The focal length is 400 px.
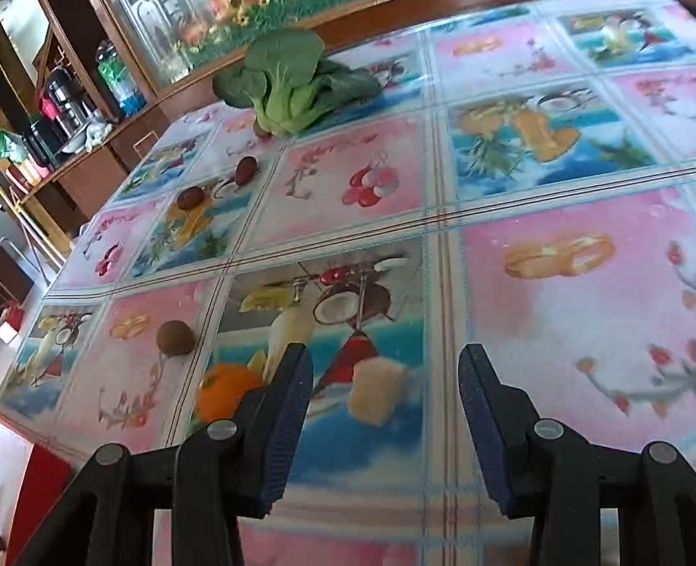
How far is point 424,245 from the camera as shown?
204mm

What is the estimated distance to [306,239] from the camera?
24.9 centimetres

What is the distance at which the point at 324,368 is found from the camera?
7.13 inches

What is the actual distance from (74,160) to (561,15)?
1.61 m

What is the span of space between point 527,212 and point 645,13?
35.5cm

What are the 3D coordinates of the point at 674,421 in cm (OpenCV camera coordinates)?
(11.3, 5.3, 9.9)

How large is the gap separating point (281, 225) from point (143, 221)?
0.701 ft

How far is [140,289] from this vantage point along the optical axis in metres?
0.30

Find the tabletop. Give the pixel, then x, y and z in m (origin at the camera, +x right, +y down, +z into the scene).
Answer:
[615, 304], at (0.110, 0.011, 0.138)

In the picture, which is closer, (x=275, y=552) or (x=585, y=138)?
(x=275, y=552)

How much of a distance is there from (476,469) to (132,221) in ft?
1.39

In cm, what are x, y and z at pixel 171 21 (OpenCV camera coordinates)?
(-64.8, -88.8, 107.5)

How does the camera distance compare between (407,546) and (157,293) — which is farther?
(157,293)

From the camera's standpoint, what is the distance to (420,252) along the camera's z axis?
20.2 cm

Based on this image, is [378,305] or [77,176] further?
[77,176]

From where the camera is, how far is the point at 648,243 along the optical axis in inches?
5.74

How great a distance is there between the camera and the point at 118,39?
1051mm

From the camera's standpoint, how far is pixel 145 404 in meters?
0.21
